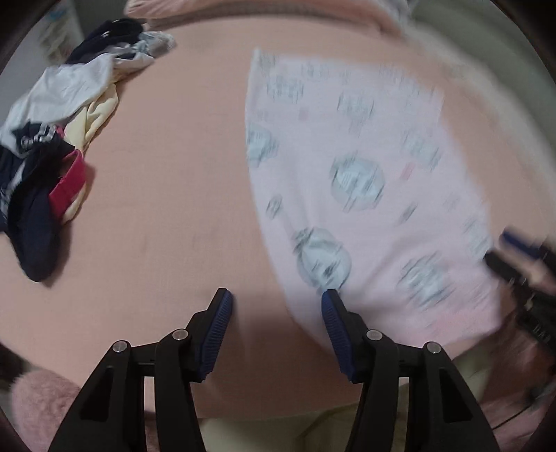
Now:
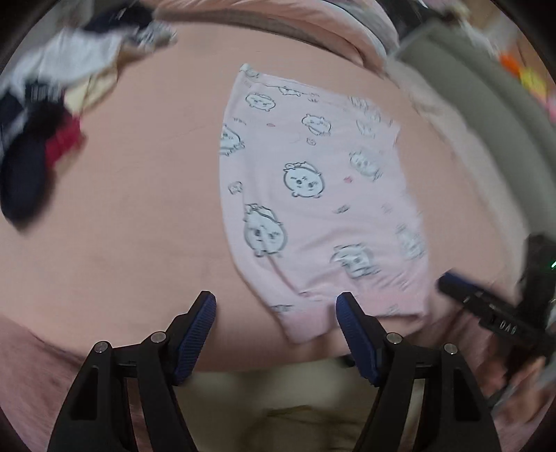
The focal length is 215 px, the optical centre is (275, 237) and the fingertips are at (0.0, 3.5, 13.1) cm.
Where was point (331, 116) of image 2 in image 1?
[367, 97]
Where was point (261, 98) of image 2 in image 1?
[284, 89]
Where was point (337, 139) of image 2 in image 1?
[381, 122]
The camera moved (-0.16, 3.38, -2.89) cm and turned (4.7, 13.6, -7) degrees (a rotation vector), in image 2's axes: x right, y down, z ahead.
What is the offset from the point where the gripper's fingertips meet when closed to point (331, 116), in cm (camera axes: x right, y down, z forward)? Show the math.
Match in image 1: (367, 97)
Lens distortion: too large to triangulate
Depth by eye ≈ 26.1 cm
Right of the camera ≈ 7.9 cm
Down from the camera ≈ -17.0 cm
Offset = (right, down, depth) - fingertips = (7.9, -17.0, 26.1) - (0.0, 3.5, 13.1) = (7.9, -20.5, 13.0) cm
Between the fingers? no
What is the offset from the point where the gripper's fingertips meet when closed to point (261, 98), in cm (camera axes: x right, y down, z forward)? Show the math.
Match in image 1: (284, 89)
Lens distortion: too large to triangulate
Depth by eye ≈ 23.6 cm
Right of the camera ≈ -1.8 cm
Down from the camera ≈ -18.0 cm
Offset = (right, down, depth) - fingertips = (-1.8, -18.0, 23.6) - (0.0, 3.5, 13.1) = (-1.8, -21.5, 10.5) cm
Between the fingers? no
